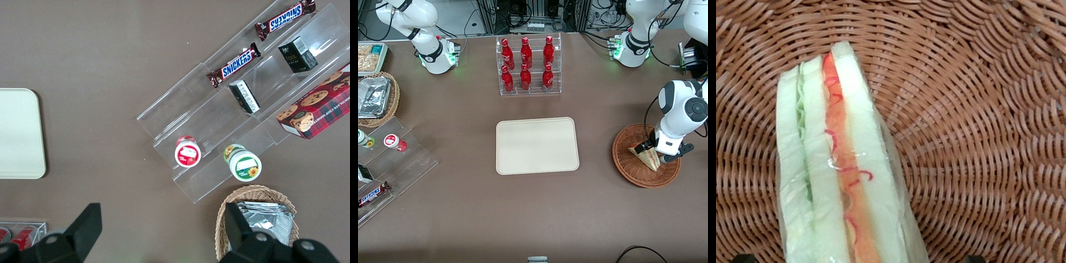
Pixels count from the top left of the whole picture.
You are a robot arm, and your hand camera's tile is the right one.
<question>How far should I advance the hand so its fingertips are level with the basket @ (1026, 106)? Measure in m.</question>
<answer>0.065 m</answer>
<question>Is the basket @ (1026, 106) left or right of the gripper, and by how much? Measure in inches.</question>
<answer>3.8 in to the right</answer>
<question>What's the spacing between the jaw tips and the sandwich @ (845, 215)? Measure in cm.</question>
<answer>3.7 cm</answer>
